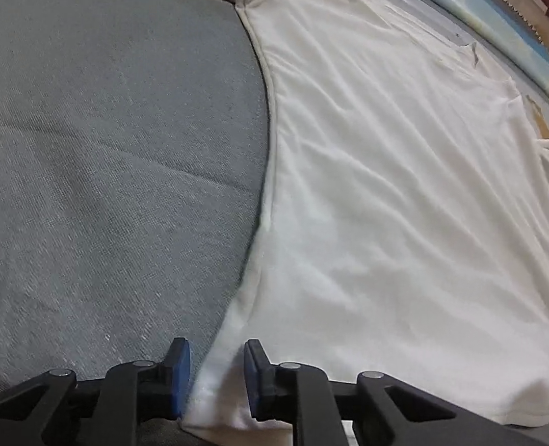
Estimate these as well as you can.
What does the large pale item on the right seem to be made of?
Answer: Fabric
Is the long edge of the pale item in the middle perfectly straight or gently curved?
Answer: Gently curved
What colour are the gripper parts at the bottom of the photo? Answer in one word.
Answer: Black
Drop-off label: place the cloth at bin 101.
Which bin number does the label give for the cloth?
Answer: The label says the cloth goes at bin 101.
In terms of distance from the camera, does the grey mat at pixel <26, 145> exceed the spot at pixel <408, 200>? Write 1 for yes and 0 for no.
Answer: 0
